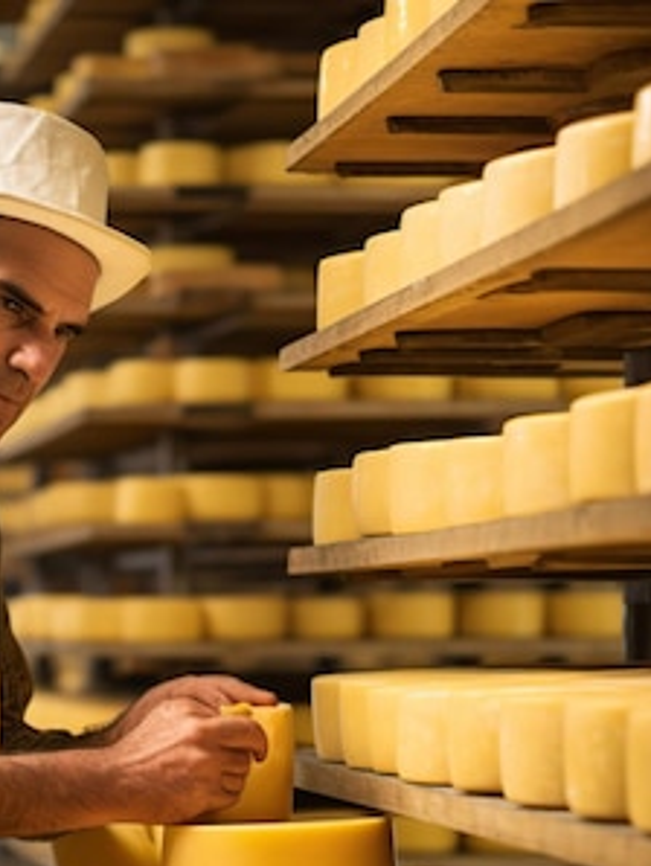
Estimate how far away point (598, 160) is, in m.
2.562
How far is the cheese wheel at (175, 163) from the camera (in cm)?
668.0
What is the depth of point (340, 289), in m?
3.662
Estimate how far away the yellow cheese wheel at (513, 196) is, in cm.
280.9
